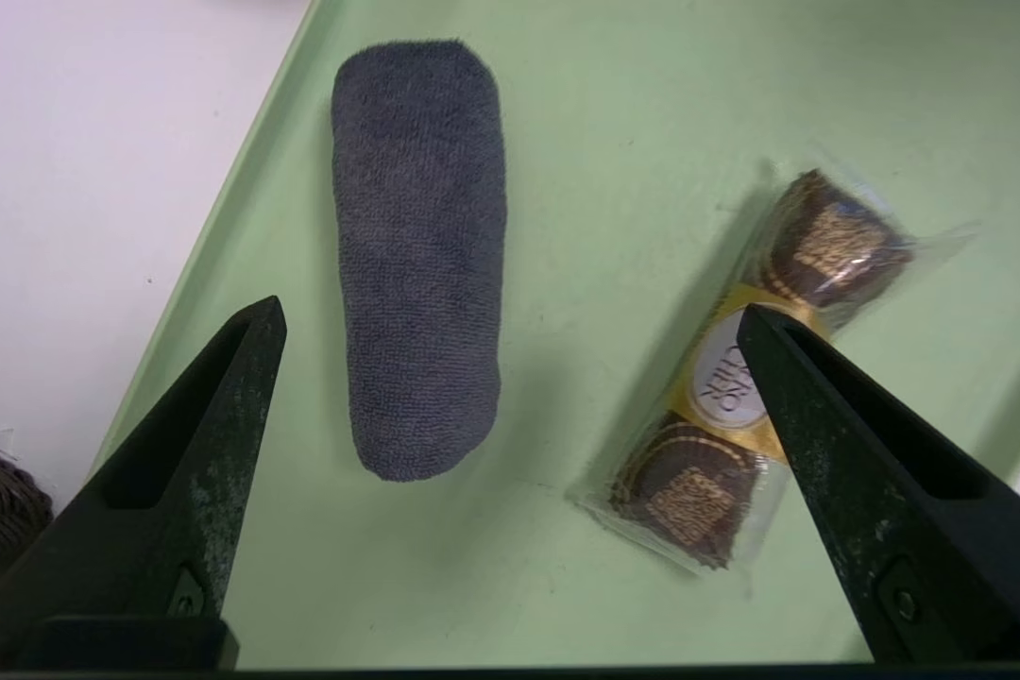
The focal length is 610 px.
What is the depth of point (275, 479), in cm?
22.4
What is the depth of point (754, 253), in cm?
18.3
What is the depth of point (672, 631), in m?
0.209
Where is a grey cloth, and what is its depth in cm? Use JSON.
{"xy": [418, 154], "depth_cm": 16.5}
